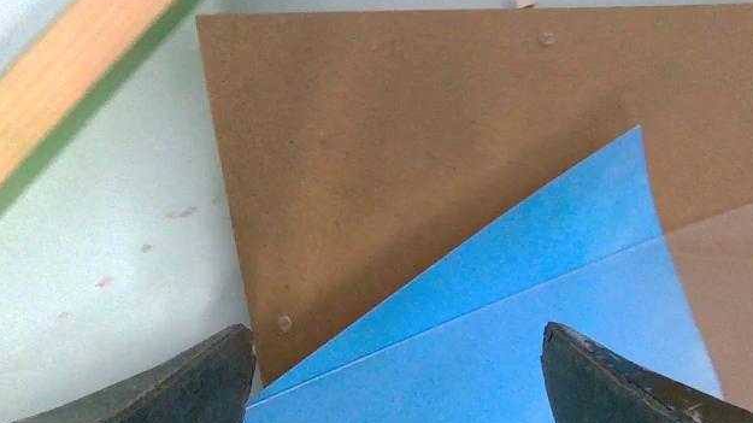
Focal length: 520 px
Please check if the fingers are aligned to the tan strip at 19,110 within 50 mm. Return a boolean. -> false
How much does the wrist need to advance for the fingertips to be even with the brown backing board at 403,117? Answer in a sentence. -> The along-axis distance from the fingertips to the brown backing board at 403,117 works out to 6.7 cm.
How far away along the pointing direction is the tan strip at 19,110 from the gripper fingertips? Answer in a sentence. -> For the fingertips to be even with the tan strip at 19,110, the arm must advance 3.1 cm.
